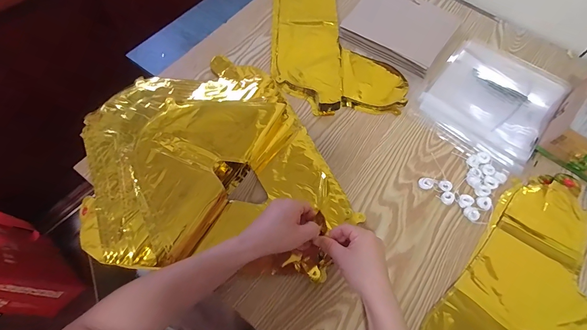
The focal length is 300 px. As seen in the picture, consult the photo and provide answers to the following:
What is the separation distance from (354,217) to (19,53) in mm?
987

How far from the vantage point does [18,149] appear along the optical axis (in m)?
1.00

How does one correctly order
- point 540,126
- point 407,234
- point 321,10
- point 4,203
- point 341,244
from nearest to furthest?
point 341,244
point 407,234
point 540,126
point 321,10
point 4,203

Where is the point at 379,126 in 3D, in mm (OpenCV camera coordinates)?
(156, -69, 548)

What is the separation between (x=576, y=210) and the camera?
49.1 cm

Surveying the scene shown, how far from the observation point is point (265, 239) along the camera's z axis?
37.4 centimetres

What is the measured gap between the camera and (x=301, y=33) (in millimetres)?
638

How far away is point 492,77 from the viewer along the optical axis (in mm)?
616

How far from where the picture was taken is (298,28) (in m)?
0.65

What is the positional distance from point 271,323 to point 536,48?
773 mm

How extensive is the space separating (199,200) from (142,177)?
0.10 meters

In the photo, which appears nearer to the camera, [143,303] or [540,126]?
[143,303]

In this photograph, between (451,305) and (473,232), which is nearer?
(451,305)

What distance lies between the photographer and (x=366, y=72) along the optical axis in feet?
1.94

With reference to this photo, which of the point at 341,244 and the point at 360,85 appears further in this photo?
the point at 360,85

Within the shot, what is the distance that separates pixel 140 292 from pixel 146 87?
37.2cm

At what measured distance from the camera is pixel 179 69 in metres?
0.58

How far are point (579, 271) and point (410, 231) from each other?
0.828 ft

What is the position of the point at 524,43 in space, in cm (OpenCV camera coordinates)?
(50.8, -26.7, 66.9)

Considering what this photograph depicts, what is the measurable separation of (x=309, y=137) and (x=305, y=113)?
0.05m

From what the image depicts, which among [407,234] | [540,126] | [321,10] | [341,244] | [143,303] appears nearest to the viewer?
[143,303]

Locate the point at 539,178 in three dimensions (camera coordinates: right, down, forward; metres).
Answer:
(0.418, 0.023, 0.517)

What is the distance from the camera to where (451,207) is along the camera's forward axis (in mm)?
487
